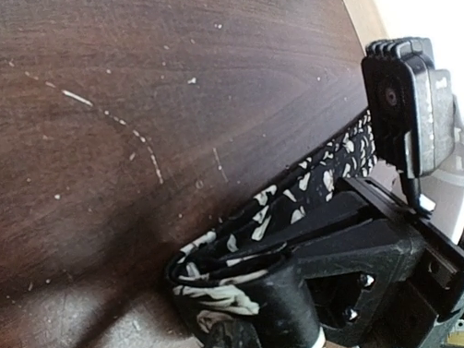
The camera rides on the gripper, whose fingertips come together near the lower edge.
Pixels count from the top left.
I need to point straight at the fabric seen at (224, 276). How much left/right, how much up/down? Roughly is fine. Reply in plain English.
0.00 m to the left and 0.02 m up in the end effector's frame.
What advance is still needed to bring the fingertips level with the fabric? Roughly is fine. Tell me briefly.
0.01 m along the approach axis.
